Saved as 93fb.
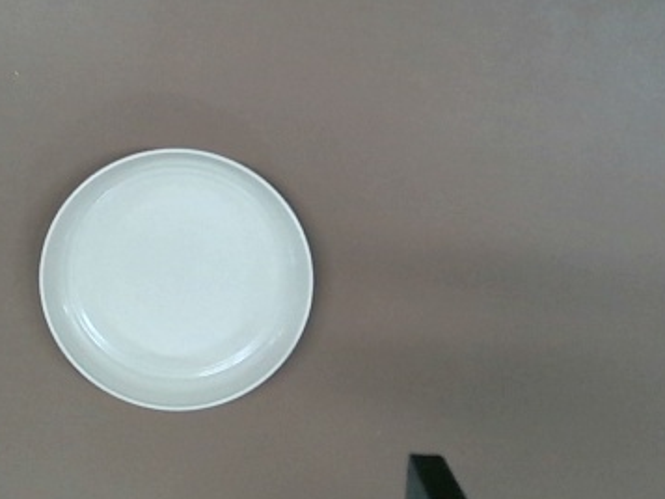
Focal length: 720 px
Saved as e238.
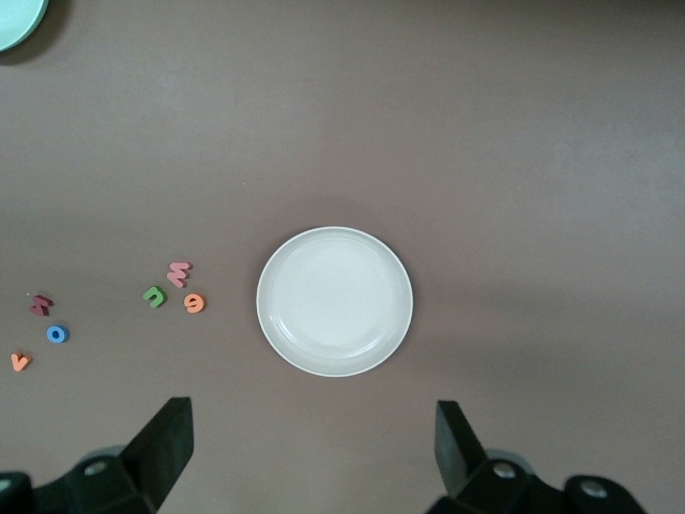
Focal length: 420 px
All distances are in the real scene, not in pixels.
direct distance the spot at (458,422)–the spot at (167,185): 0.505 m
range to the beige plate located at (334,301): 0.546 m
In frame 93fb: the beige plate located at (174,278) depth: 0.537 m
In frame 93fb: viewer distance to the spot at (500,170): 0.555 m
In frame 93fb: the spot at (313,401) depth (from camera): 0.582 m
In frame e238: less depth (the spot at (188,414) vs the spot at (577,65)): The spot at (188,414)
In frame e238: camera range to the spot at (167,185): 0.533 m
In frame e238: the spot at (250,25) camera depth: 0.493 m
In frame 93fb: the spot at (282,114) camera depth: 0.523 m
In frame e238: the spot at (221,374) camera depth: 0.580 m
